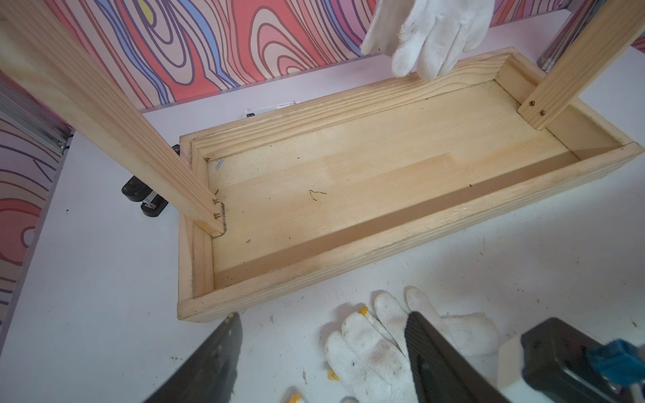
> Tell me whether the table gloves at (370, 349) is above or below the gripper axis in the wrist view, and how far.
Around 146 millimetres down, I think.
> gripper has to go left to reach the table gloves at (370, 349)? True or false?
False.
